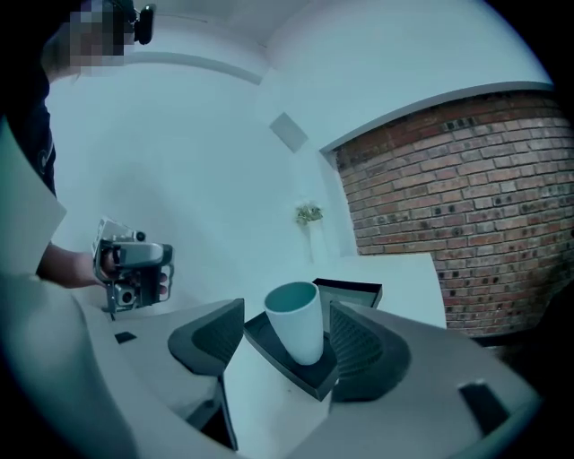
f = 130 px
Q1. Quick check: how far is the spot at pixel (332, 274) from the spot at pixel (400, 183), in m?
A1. About 0.591m

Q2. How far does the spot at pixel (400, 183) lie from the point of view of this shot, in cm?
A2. About 56.7cm

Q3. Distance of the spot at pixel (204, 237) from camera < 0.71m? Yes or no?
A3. Yes

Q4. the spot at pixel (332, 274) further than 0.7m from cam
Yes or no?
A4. No

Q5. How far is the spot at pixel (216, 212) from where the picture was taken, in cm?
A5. About 49.6cm

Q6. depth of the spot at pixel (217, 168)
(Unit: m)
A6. About 0.508m

